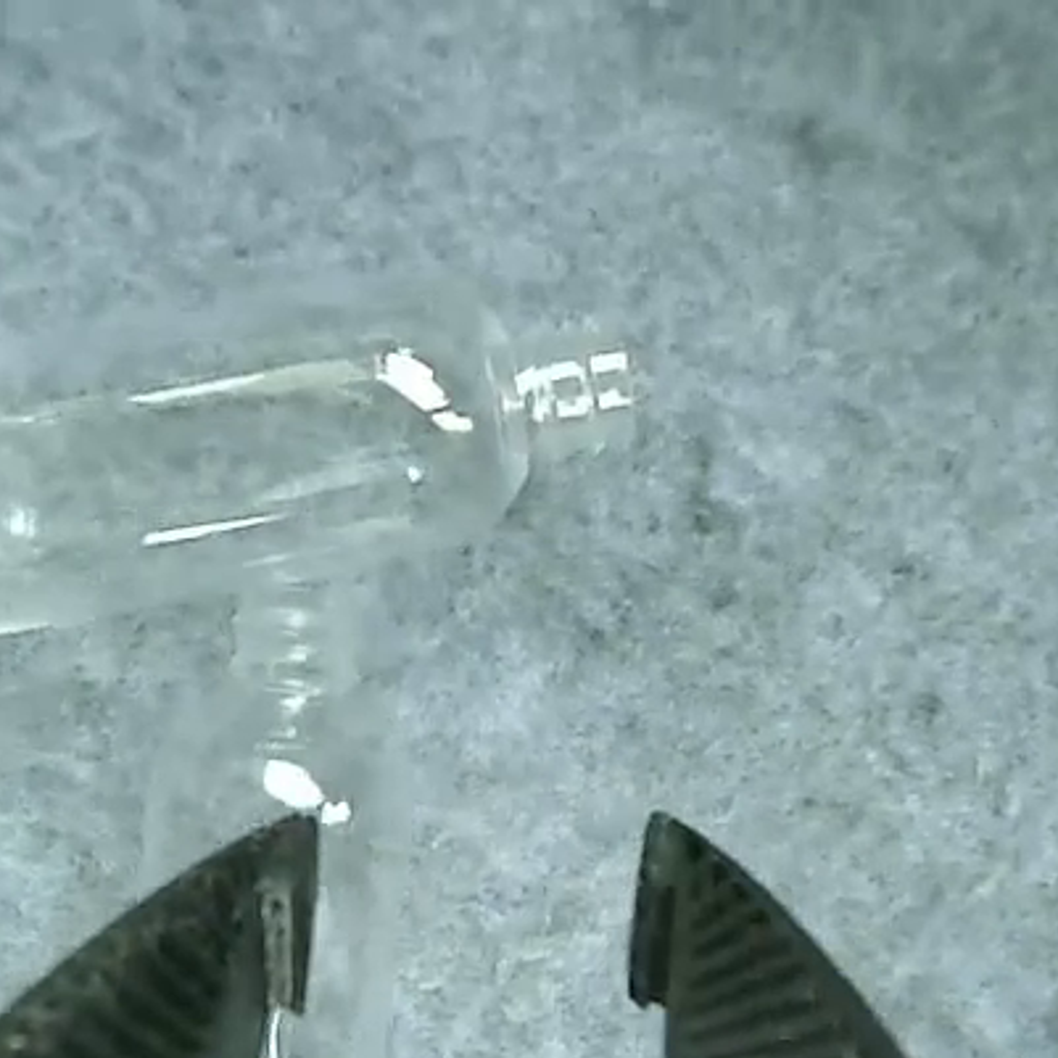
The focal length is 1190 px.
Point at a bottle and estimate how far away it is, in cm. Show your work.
Pixel: (312, 434)
Edges: (206, 313), (255, 581)
Apparent size = sqrt((255 - 206)^2 + (581 - 313)^2) = 272 px
True size ≈ 4.4 cm
Depth = focal length * true size / apparent size = 1190 * 4.4 / 272 = 19.2 cm
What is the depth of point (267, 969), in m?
0.111
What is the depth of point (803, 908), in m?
0.211
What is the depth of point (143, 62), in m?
0.180
